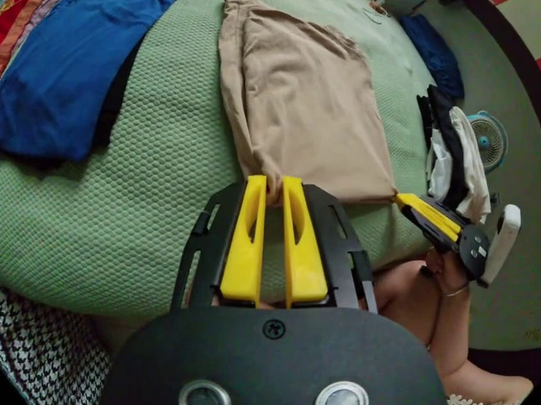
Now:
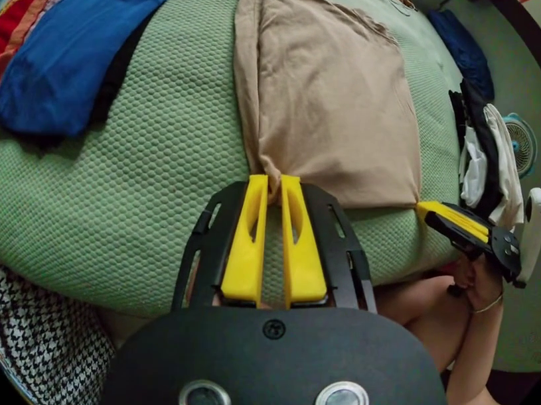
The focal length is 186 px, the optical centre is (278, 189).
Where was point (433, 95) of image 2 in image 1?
[400, 103]
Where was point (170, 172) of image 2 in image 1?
[171, 189]
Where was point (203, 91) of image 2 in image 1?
[195, 116]
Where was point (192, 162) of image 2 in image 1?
[189, 180]
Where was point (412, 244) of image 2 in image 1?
[383, 237]
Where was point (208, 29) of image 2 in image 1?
[195, 56]
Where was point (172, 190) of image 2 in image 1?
[174, 205]
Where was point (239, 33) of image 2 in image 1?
[223, 58]
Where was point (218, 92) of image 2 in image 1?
[208, 117]
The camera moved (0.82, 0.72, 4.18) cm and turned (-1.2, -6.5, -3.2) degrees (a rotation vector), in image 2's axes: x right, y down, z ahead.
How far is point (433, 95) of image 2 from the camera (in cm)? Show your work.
In image 1: (400, 103)
Lens distortion: too large to triangulate
Depth ≈ 38.4 cm
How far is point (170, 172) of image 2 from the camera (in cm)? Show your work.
In image 1: (171, 189)
Lens distortion: too large to triangulate
Depth ≈ 17.6 cm
